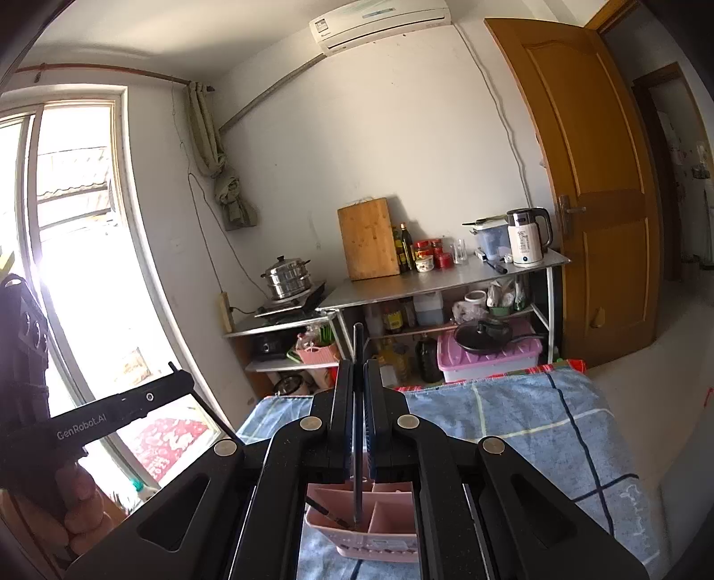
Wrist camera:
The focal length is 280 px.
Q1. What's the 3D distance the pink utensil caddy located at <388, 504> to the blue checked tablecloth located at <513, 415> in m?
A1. 0.29 m

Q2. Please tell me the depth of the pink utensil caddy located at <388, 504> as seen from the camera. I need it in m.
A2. 0.24 m

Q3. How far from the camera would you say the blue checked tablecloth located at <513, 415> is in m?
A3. 0.40 m

